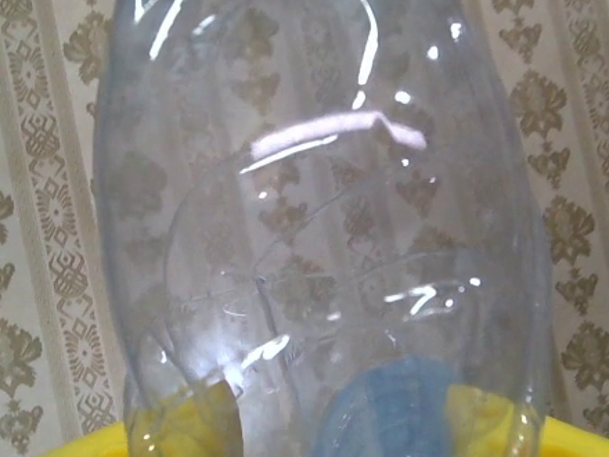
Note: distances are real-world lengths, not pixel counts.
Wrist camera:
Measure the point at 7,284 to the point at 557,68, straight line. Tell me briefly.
About 59.0 cm, straight-line.
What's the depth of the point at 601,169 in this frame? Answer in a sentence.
That's 55.3 cm.
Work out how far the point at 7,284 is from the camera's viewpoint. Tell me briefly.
Depth: 51.6 cm.
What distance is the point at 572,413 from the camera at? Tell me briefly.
54.5 cm or so.
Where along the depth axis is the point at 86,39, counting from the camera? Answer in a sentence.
The depth is 52.4 cm.
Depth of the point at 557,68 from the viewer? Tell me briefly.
Approximately 55.3 cm.
